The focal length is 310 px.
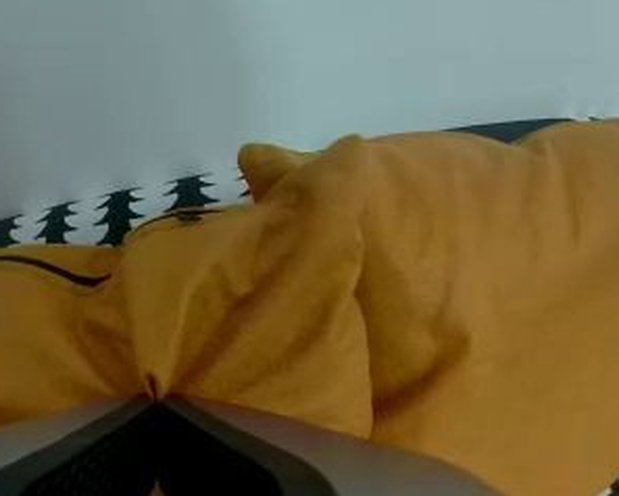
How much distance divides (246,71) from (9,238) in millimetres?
224

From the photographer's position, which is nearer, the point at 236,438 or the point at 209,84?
the point at 236,438

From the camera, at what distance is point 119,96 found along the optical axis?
0.167 m

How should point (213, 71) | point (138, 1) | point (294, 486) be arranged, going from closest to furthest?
1. point (294, 486)
2. point (138, 1)
3. point (213, 71)

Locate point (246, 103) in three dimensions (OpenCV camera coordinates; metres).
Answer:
(-0.037, -0.100, 0.204)

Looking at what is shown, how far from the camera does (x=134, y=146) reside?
0.192m

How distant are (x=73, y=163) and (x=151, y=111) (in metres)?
0.074

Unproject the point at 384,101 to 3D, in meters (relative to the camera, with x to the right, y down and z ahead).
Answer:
(0.061, -0.107, 0.237)

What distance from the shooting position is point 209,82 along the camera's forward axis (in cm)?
18.5

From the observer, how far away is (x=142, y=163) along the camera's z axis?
0.661 feet

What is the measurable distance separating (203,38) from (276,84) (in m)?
0.057

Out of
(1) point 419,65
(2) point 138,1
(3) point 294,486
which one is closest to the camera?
(3) point 294,486

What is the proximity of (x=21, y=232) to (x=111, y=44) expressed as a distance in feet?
0.531

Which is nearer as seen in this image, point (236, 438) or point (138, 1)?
point (236, 438)

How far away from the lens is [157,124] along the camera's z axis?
0.189 metres

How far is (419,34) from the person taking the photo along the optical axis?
0.213 metres

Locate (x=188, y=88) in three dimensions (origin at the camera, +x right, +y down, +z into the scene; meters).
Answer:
(-0.072, -0.107, 0.183)

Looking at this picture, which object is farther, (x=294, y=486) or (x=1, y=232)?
(x=1, y=232)

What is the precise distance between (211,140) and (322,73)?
9.0 centimetres

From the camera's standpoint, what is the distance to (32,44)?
0.122 meters

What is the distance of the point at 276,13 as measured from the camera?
0.571 ft

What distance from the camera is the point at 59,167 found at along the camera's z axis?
0.177 m

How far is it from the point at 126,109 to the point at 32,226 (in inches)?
4.83
